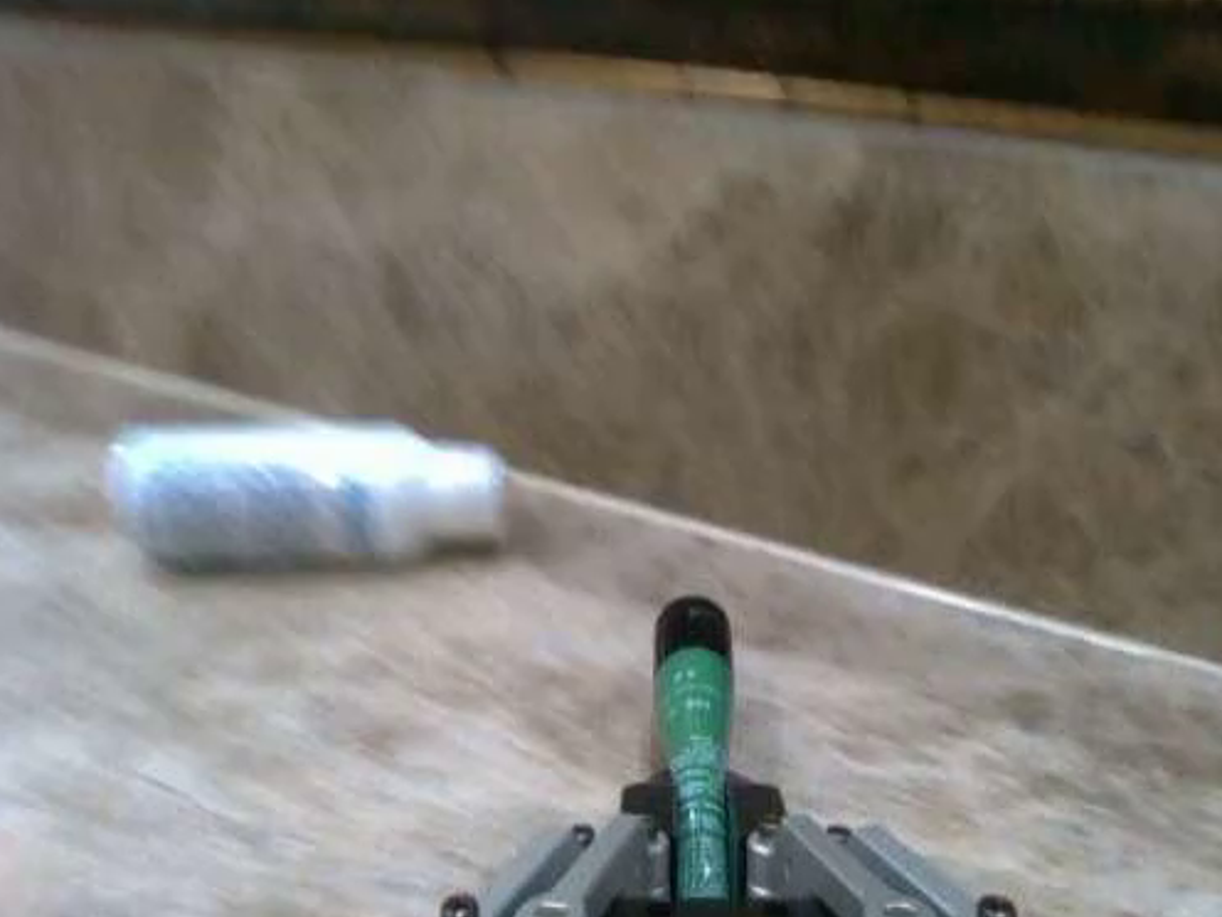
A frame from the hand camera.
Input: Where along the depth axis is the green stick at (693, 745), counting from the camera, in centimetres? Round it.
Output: Looks like 21 cm.
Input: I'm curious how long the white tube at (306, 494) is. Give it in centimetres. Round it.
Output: Somewhere around 14 cm.
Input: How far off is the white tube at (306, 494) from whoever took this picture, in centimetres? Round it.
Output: About 29 cm from the camera.
